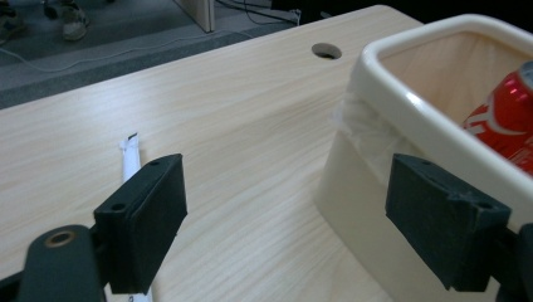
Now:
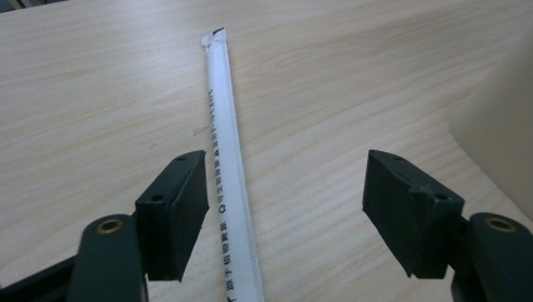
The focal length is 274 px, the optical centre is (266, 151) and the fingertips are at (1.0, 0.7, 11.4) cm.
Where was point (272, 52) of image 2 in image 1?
[180, 148]
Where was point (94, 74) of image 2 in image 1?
[21, 186]
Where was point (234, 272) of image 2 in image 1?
out of view
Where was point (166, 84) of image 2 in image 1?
[88, 188]
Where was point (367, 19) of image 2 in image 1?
[258, 109]
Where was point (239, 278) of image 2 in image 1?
out of view
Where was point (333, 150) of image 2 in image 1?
[225, 231]
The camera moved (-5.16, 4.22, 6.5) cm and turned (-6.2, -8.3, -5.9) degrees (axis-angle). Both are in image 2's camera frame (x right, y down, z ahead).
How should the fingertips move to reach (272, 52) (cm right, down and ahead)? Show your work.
Same point in image 1: (180, 148)
Lens distortion: small
With the camera's turn undone = (180, 148) rotated by (6.2, 8.3, 5.9) degrees = (224, 112)
Shift in y = 112 − 52 = 60 px
Pixels from centre = 112 − 151 = -39 px
Depth = (focal length × move down − pixels from centre × move ahead) ÷ shift = (274 × 4.22 − (-39) × 6.5) ÷ 60 = (1156.28 − (-253.5)) ÷ 60 = 1409.78 ÷ 60 = 23.5 cm
Right of the camera = (x − centre x) × depth ÷ focal length = (272 − 266) × 23.5 ÷ 274 = 0.5 cm
Down from the camera = (y − centre y) × depth ÷ focal length = (52 − 151) × 23.5 ÷ 274 = -8.5 cm
Offset = (right, down, depth) − fingertips = (0.5, -8.5, 23.5) − (1.0, 0.7, 11.4) = (-0.5, -9.2, 12.1) cm
Between the fingers? no
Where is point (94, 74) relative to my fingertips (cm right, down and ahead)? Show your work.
Same point in image 1: (21, 186)
Lens distortion: small
With the camera's turn undone = (21, 186) rotated by (6.2, 8.3, 5.9) degrees = (85, 133)
Shift in y = 133 − 74 = 59 px
Pixels from centre = 133 − 151 = -18 px
Depth = (focal length × move down − pixels from centre × move ahead) ÷ shift = (274 × 4.22 − (-18) × 6.5) ÷ 59 = (1156.28 − (-117)) ÷ 59 = 1273.28 ÷ 59 = 21.6 cm
Right of the camera = (x − centre x) × depth ÷ focal length = (94 − 266) × 21.6 ÷ 274 = -13.6 cm
Down from the camera = (y − centre y) × depth ÷ focal length = (74 − 151) × 21.6 ÷ 274 = -6.1 cm
Offset = (right, down, depth) − fingertips = (-13.6, -6.1, 21.6) − (1.0, 0.7, 11.4) = (-14.6, -6.8, 10.2) cm
Between the fingers? no
